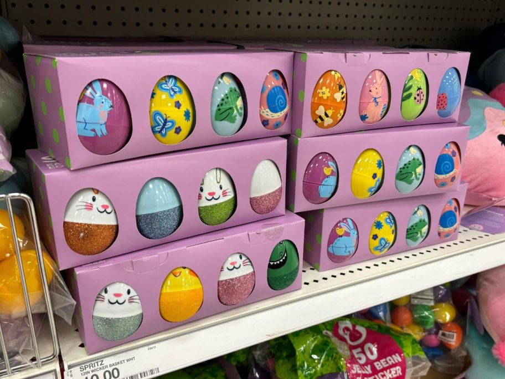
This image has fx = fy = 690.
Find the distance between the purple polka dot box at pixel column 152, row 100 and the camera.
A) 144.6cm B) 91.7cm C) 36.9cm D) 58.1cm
B)
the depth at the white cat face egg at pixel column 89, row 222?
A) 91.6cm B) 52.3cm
A)
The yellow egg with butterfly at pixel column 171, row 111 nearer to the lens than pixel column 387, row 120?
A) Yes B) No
A)
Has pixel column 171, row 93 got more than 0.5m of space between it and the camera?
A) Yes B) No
A)
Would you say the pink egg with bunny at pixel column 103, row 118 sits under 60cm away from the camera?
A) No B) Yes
A)
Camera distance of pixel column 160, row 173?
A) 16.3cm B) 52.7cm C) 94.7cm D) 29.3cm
C)
